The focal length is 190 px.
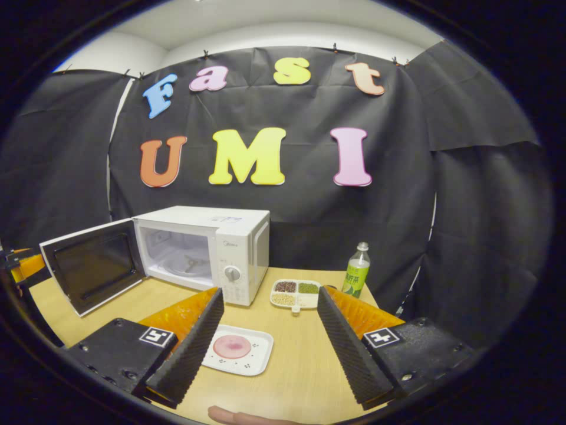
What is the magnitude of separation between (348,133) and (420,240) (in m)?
0.70

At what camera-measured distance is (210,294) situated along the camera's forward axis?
0.12m

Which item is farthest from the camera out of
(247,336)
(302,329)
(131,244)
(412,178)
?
(412,178)

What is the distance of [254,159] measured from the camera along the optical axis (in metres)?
0.81

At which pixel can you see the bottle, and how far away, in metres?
(356, 278), 0.483 metres

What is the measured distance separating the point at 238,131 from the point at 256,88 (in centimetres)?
29.5

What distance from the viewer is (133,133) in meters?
0.78

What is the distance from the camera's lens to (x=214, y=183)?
83.5 centimetres

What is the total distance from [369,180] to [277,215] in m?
0.45

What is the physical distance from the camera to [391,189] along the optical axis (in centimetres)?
77.2

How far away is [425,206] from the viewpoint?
76.2cm

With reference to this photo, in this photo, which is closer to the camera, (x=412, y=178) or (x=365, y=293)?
(x=365, y=293)

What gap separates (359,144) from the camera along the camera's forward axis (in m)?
0.74

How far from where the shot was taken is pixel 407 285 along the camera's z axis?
83.7 centimetres

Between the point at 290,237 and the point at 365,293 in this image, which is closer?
the point at 365,293

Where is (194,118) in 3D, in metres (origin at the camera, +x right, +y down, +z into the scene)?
(-0.445, -0.556, 0.785)

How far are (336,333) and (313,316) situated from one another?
1.405 ft

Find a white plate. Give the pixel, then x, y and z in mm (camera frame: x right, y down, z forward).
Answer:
(239, 350), at (-84, 336, 291)

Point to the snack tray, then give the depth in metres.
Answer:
(295,293), 0.549 metres

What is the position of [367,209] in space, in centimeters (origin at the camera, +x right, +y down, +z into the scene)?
(38.1, -1.8, 79.5)
